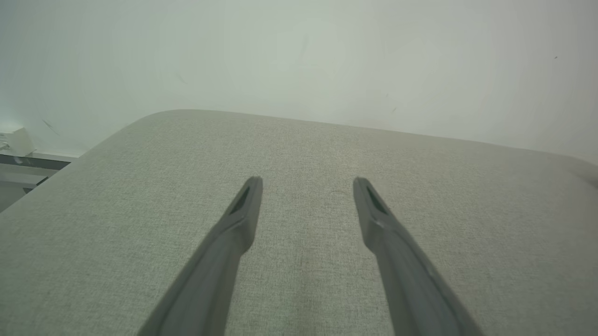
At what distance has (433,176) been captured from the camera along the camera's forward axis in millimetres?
315

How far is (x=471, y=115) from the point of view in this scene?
0.632m

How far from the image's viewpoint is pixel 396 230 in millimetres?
75

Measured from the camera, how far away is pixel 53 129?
66.9 centimetres

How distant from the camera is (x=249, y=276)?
0.185m

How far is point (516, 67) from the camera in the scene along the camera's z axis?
0.557 metres

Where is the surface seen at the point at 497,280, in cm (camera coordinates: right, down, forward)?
(18.2, 9.4, 20.0)

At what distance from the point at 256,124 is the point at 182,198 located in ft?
0.699

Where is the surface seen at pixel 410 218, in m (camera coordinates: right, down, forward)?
(0.120, 0.044, 0.245)

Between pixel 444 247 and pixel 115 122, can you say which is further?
pixel 115 122

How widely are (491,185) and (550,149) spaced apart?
640 mm

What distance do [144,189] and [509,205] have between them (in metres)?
0.444

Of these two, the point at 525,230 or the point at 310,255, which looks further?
the point at 525,230

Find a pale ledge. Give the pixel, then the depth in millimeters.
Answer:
[56, 157], 709 millimeters

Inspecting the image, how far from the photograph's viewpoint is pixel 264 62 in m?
0.569

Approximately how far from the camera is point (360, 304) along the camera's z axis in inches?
6.92

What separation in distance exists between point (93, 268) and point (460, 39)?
2.551ft

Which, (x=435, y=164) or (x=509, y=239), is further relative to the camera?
(x=435, y=164)
